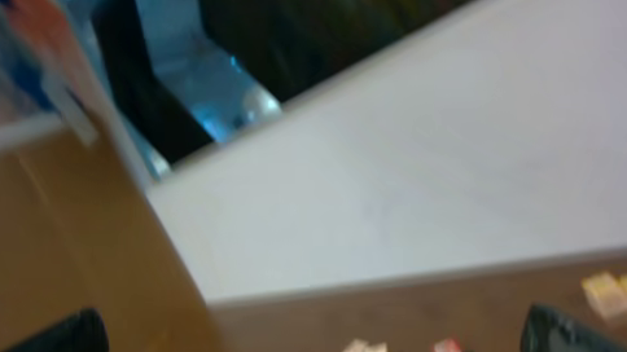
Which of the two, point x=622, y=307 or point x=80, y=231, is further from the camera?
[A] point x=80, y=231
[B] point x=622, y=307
A
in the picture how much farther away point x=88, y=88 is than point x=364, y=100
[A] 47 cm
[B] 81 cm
A
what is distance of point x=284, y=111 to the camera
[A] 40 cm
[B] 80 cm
B
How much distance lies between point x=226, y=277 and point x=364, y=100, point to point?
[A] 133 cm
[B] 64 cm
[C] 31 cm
B
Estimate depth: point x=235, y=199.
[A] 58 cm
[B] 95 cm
B
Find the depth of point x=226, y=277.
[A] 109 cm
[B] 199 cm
A
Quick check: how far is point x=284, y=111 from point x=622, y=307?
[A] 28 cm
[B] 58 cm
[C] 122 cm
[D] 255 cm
B
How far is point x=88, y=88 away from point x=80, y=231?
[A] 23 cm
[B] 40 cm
B
